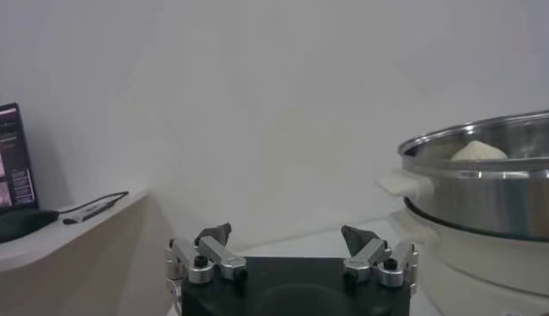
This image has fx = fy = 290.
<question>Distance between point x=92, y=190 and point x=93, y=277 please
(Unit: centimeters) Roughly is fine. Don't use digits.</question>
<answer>Twenty-four centimetres</answer>
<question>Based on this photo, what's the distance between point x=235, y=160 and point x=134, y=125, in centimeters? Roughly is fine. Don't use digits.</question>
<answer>Twenty-six centimetres</answer>
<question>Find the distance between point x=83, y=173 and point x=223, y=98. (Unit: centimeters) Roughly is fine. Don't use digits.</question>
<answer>Forty centimetres</answer>
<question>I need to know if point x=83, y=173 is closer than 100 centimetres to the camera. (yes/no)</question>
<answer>Yes</answer>
